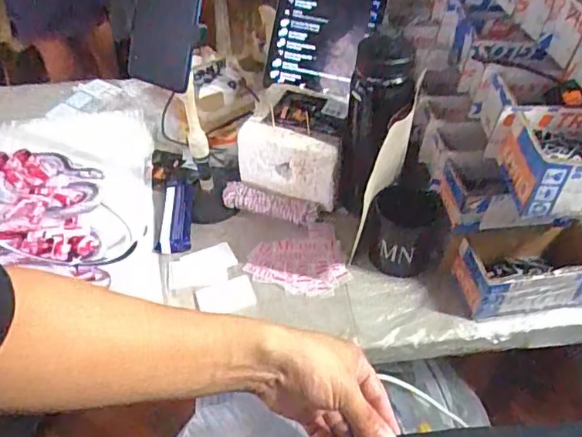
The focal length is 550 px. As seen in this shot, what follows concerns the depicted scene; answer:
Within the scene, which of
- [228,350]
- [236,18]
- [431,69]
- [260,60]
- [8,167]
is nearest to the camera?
[228,350]

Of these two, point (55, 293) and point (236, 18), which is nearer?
point (55, 293)

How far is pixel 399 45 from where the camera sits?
60.5cm

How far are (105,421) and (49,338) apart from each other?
47.94 inches

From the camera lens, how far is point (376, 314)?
2.236 ft

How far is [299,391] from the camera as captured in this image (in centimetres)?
42.5

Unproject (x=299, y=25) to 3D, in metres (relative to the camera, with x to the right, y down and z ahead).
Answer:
(0.012, -0.291, 0.822)

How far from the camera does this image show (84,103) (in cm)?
101.8

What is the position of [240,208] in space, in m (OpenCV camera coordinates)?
(-0.072, -0.014, 0.786)

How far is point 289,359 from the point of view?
416 millimetres

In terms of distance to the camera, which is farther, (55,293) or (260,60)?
(260,60)

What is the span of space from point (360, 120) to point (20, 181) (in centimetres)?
53.0

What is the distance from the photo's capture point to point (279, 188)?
80.0cm

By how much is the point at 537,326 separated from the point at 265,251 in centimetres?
36.7

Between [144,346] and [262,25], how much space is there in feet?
2.62

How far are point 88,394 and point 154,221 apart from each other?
0.46 m

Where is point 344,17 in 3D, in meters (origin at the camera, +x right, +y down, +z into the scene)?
(0.080, -0.302, 0.812)

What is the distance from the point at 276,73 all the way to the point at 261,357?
55.6 centimetres

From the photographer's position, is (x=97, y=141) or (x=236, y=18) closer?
(x=97, y=141)

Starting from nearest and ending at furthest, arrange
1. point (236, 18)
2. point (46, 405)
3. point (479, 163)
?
point (46, 405)
point (479, 163)
point (236, 18)

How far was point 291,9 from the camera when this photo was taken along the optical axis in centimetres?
82.5

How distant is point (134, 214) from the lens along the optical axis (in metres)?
0.81

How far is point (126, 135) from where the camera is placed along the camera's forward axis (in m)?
0.94
